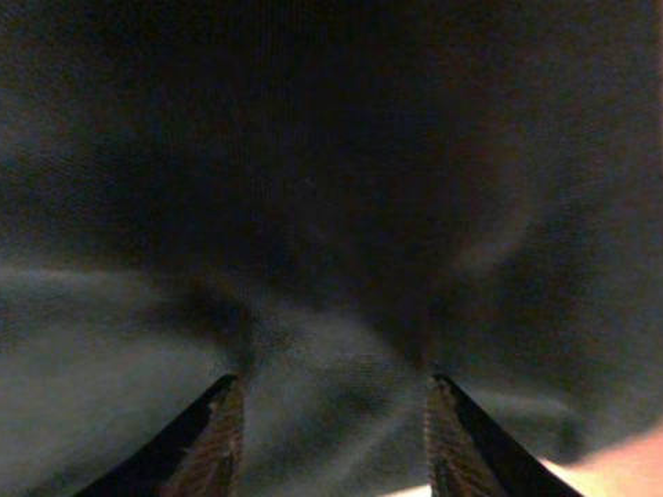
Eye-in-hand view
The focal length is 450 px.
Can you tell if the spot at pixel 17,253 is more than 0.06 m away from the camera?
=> yes
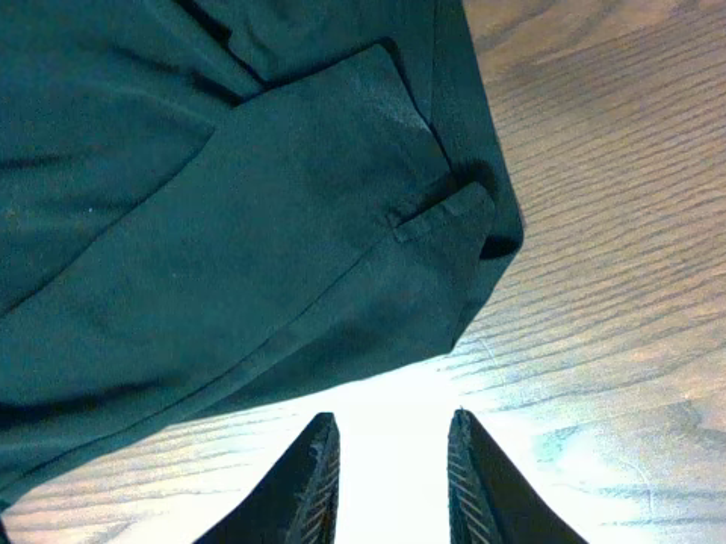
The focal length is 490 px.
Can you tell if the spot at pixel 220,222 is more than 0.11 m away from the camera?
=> yes
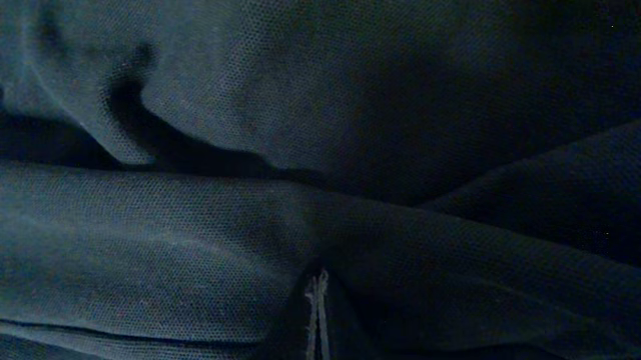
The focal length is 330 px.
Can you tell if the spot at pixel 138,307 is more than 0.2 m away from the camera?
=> no
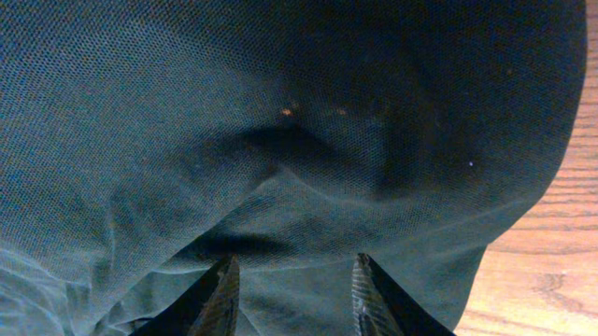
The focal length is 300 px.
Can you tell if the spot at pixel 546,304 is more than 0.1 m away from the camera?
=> yes
